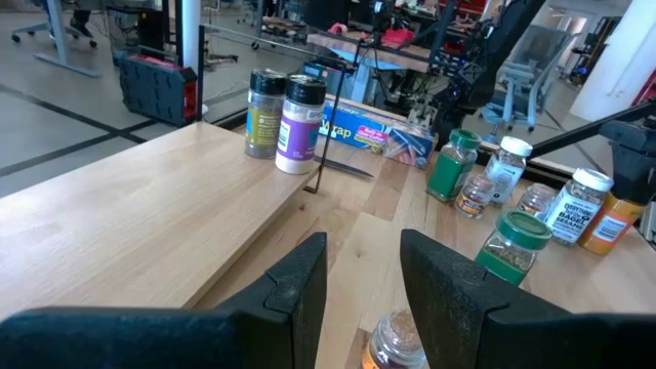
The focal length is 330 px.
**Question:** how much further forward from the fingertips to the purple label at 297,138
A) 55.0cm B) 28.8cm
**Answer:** B

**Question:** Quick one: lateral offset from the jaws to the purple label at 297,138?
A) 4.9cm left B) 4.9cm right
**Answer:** A

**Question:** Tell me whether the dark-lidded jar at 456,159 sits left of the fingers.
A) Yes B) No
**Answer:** B

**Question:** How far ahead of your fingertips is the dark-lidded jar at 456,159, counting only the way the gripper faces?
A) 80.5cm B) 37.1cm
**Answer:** B

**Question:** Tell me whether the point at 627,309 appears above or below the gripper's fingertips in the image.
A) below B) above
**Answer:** A

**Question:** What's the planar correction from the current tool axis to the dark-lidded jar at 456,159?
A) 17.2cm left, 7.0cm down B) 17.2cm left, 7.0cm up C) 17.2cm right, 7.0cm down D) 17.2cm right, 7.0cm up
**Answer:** C

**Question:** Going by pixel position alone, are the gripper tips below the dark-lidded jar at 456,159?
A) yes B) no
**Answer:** A

